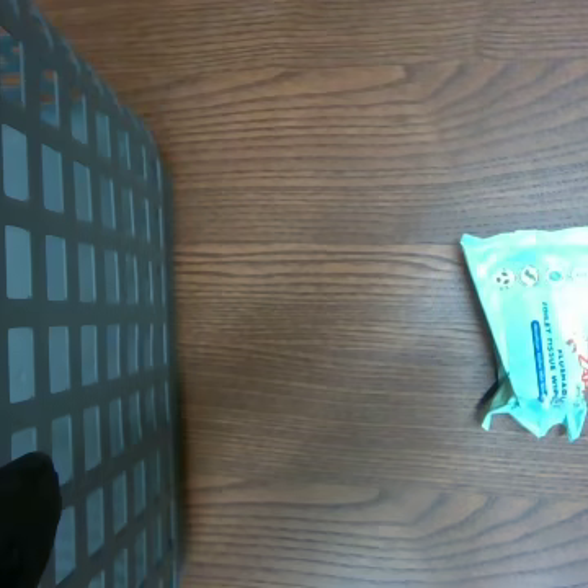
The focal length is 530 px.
Q1. Give the lateral move that would center the gripper on the green packet at (531, 267). Answer in a sentence.
A1. That's 12.4 cm right.

Q2. how much further forward from the jaw tips to the green packet at (531, 267)
Tell me briefly.
A2. Approximately 22.9 cm.

